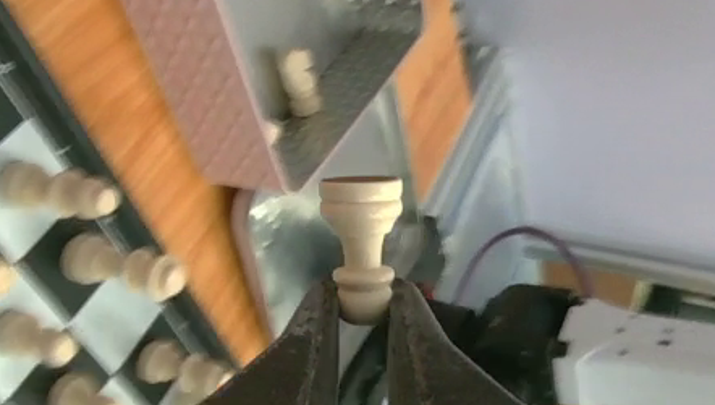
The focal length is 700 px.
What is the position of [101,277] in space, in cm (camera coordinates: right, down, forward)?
(-9.4, 2.8, 25.8)

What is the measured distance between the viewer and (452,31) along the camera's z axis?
23.28 inches

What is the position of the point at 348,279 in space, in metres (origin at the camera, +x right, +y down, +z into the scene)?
(-0.002, 0.015, 0.133)

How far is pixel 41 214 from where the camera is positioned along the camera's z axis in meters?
0.245

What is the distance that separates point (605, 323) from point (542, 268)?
0.433 meters

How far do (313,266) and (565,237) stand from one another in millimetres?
521

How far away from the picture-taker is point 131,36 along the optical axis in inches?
11.63

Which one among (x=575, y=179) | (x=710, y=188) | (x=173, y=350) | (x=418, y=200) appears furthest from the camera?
(x=575, y=179)

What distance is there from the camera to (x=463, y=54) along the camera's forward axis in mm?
703

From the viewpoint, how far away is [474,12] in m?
0.697

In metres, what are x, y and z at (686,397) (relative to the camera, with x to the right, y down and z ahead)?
(0.210, 0.124, 0.438)

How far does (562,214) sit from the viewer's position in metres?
0.852

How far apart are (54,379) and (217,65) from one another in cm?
13.7

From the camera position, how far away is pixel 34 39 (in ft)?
0.839

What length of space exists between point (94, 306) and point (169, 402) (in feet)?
0.236

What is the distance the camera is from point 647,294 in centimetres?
81.7

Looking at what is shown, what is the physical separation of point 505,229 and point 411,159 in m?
0.300

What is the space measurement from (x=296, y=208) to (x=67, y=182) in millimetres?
203

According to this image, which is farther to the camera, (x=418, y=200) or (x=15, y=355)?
(x=418, y=200)

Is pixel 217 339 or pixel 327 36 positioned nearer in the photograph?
pixel 217 339

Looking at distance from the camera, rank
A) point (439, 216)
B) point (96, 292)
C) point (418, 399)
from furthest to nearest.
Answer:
point (439, 216) → point (96, 292) → point (418, 399)

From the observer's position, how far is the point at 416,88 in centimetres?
55.0
